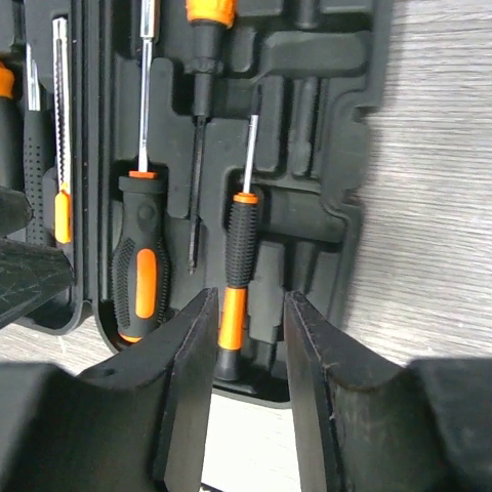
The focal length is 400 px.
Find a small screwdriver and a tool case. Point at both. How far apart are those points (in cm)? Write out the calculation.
Small screwdriver: at (242, 233), depth: about 19.9 cm
Tool case: at (315, 53), depth: about 18.6 cm
Difference across the image: about 8.9 cm
Depth difference = 19.9 - 18.6 = 1.3 cm
Straight-line distance = sqrt(difference across the image^2 + depth difference^2) = sqrt(8.9^2 + 1.3^2) = 9.0 cm
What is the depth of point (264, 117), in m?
0.184
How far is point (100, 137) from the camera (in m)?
0.217
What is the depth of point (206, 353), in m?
0.106
